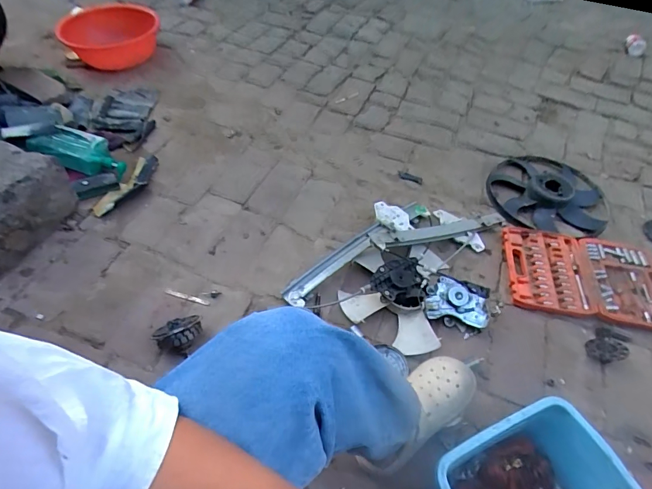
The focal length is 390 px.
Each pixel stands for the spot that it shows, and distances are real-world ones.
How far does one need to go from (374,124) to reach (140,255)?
0.84 metres

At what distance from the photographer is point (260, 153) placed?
121.1cm

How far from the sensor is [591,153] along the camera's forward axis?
4.267 ft

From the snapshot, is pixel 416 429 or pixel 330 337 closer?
pixel 330 337

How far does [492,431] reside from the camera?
0.61m

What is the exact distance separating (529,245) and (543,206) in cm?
15.8

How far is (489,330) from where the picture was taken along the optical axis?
2.895ft

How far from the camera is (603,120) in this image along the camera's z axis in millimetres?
1405

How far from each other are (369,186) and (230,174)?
417 mm

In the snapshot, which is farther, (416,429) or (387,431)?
(416,429)

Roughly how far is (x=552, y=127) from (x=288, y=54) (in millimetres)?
1051

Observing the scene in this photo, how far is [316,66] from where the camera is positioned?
5.120 ft

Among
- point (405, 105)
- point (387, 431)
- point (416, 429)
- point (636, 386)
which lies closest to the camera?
point (387, 431)

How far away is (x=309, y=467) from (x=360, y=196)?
87.6 centimetres

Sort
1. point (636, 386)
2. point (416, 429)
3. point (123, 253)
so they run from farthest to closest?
point (123, 253), point (636, 386), point (416, 429)

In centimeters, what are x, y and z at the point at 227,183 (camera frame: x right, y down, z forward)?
(-29.0, -18.1, 116.5)

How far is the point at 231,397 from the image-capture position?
1.088 feet

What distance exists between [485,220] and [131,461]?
1.01 meters

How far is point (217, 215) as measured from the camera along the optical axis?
42.42 inches

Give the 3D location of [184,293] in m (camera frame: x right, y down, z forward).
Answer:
(-0.328, 0.115, 0.915)

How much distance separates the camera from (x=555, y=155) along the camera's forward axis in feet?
4.20

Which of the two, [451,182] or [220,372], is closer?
[220,372]

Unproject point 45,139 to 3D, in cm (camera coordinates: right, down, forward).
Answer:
(-81.6, -30.5, 114.5)
